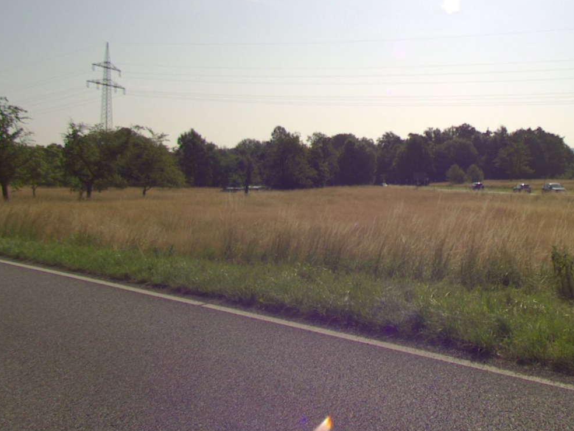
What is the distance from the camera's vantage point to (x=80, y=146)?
53.5 metres

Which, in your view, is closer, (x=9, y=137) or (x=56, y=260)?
(x=56, y=260)

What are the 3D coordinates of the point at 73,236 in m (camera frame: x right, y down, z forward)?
(-4.76, 0.44, 13.95)

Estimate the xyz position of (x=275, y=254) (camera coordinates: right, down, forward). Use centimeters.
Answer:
(-17, 62, 975)

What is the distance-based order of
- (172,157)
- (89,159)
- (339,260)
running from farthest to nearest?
(172,157), (89,159), (339,260)

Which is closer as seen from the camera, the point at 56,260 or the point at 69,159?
the point at 56,260

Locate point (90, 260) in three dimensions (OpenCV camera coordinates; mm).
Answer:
(-3143, 699, 10044)

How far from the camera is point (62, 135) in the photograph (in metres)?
51.2

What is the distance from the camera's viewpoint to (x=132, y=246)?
40.2 ft

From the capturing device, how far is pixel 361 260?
30.9 ft

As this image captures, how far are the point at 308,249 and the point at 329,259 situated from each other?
413 mm

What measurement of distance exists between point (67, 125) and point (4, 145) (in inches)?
262

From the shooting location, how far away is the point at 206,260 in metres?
10.3

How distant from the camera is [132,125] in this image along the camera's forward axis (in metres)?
58.2

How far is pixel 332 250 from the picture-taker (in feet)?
30.3

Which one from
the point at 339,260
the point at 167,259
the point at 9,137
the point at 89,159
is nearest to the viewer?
the point at 339,260

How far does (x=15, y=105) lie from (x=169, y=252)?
3947 cm

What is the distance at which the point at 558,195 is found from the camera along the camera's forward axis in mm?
53974

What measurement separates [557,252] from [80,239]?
10.4 meters

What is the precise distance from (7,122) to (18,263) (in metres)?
37.6

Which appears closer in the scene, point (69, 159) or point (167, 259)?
point (167, 259)

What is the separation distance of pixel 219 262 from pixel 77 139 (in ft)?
151

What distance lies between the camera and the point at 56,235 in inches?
581
